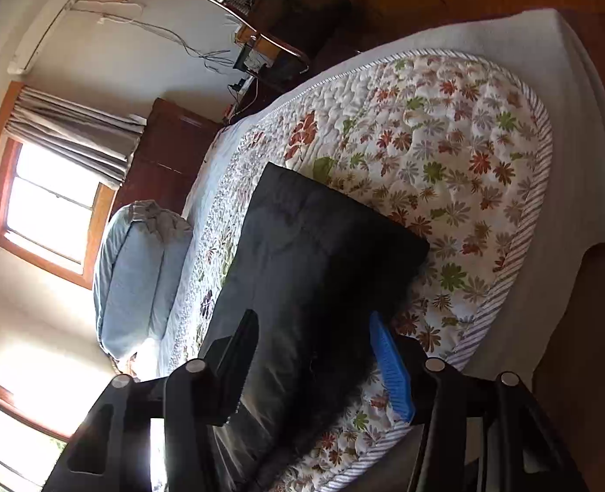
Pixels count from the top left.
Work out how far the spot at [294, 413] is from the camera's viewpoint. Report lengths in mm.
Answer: Depth: 176 millimeters.
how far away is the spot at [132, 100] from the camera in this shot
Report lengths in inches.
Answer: 63.6 inches or so.
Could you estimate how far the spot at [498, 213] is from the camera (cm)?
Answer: I'd estimate 11.9 centimeters.
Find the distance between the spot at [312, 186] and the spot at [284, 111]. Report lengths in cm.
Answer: About 34.0 centimeters.
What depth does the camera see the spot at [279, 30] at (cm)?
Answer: The spot at [279, 30] sits about 83.2 centimeters away.
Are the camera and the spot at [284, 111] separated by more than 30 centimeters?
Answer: yes
